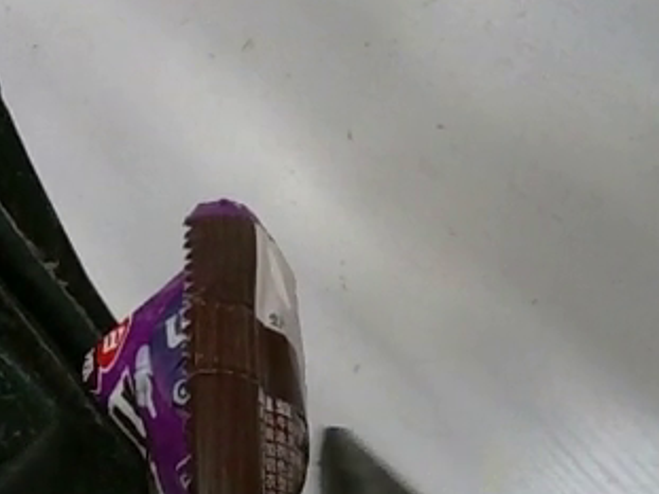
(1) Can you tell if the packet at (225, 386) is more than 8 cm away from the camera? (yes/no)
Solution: Yes.
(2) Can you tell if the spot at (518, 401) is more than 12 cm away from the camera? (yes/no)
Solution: Yes.
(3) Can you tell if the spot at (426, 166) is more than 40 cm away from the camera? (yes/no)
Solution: No.
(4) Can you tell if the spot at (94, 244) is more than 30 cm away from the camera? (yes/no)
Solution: Yes.
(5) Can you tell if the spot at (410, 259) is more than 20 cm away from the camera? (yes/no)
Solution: Yes.
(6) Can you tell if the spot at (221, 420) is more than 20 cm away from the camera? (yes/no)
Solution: No.
